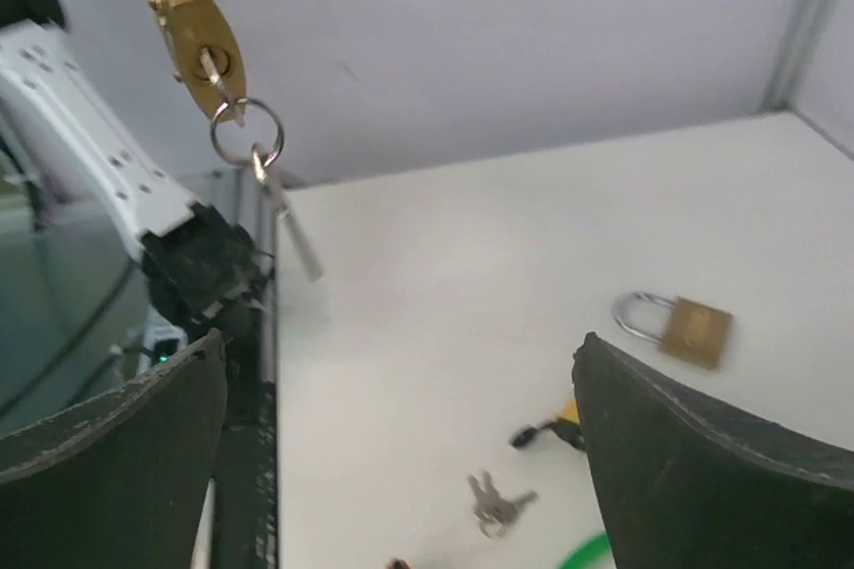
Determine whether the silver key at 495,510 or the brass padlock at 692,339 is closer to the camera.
The silver key is nearer.
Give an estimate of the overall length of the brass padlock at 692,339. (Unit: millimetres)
101 mm.
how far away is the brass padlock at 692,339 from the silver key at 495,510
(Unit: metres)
Around 0.238 m, point to point.
